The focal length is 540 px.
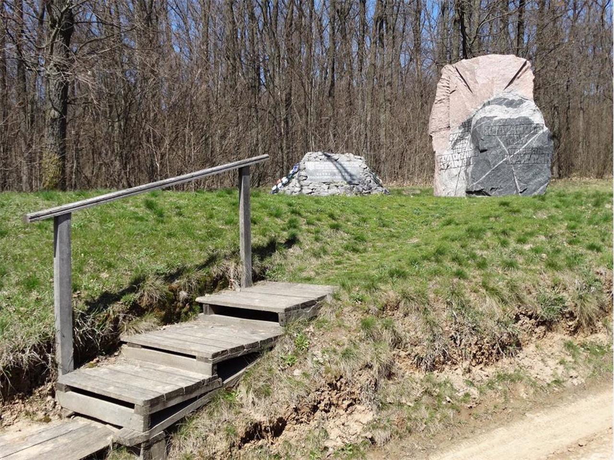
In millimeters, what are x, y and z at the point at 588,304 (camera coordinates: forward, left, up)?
(6492, -3369, -897)

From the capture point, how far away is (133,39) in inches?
587

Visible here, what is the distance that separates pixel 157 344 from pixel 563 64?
24.7 m

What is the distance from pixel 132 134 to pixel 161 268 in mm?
10302

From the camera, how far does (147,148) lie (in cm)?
1452

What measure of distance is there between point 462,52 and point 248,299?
20799mm

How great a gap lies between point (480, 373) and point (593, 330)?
1907 mm

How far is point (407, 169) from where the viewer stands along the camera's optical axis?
20.4 m

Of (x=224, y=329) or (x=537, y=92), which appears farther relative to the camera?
(x=537, y=92)

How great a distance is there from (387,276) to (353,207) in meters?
3.59

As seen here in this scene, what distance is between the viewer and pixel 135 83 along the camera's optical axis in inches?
588

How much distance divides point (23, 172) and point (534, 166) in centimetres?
1373

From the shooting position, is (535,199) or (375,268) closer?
(375,268)

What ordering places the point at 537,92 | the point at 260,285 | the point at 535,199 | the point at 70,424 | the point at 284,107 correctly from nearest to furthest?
the point at 70,424, the point at 260,285, the point at 535,199, the point at 284,107, the point at 537,92

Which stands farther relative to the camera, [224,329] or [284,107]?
[284,107]

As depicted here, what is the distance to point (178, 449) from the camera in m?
4.00

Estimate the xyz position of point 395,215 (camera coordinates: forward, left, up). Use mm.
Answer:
(9594, -1555, 250)

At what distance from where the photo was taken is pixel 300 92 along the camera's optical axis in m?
20.1

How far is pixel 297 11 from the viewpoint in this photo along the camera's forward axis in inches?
850

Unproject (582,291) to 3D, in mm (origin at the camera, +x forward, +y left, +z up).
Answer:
(6617, -3358, -745)

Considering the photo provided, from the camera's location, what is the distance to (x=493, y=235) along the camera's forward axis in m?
7.59

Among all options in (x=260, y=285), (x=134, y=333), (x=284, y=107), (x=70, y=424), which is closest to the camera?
(x=70, y=424)

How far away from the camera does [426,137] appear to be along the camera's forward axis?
21.1m
